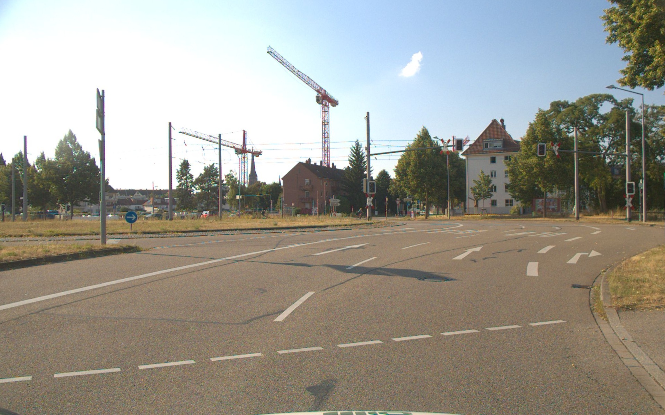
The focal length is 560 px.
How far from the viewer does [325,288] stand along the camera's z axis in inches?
413

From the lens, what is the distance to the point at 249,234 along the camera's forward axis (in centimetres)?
2802

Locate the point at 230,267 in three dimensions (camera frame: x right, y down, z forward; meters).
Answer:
(-2.72, 1.53, 14.10)

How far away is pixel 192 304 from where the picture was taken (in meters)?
8.68

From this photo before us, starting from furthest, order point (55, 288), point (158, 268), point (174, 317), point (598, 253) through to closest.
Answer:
point (598, 253) > point (158, 268) > point (55, 288) > point (174, 317)

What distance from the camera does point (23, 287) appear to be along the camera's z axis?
10405 millimetres

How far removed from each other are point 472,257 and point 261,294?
8.30 metres

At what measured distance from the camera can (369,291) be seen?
10118 millimetres

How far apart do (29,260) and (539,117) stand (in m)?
56.0

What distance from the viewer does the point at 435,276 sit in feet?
40.4

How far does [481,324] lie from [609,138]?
2656 inches

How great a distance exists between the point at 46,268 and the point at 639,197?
145 ft

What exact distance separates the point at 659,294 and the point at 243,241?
55.4ft

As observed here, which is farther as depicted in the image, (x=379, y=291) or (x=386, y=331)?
(x=379, y=291)

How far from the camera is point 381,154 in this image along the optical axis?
46.4 metres

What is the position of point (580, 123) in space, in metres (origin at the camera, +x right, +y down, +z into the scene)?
(27.22, -8.67, 62.77)

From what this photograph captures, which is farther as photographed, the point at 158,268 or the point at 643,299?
the point at 158,268

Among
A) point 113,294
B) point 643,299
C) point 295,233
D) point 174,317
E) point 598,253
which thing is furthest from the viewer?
point 295,233

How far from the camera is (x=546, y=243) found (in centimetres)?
2131

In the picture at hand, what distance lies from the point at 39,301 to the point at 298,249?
35.9ft

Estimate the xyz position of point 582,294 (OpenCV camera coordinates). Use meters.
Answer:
(4.25, 1.50, 9.72)

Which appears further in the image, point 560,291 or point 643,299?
point 560,291

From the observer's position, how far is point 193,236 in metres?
26.7
